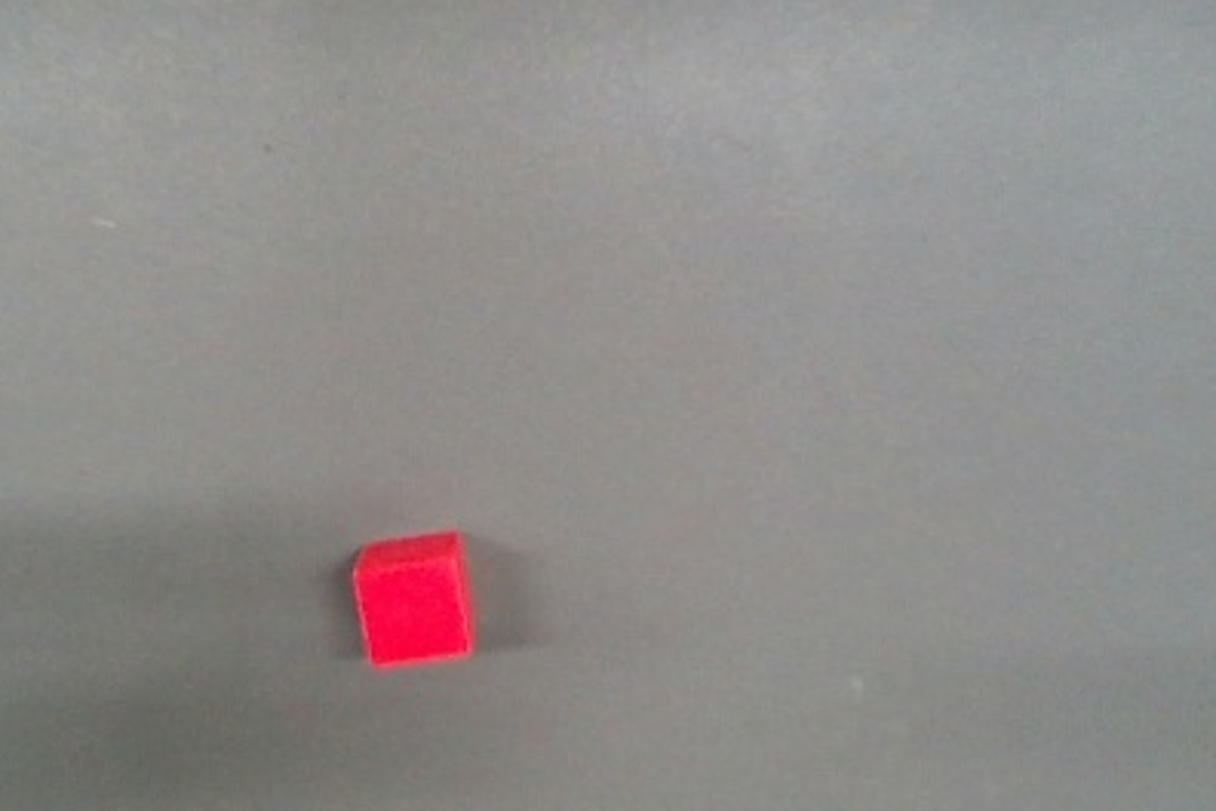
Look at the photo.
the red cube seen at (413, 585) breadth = 4 centimetres
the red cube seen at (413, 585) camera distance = 41 centimetres
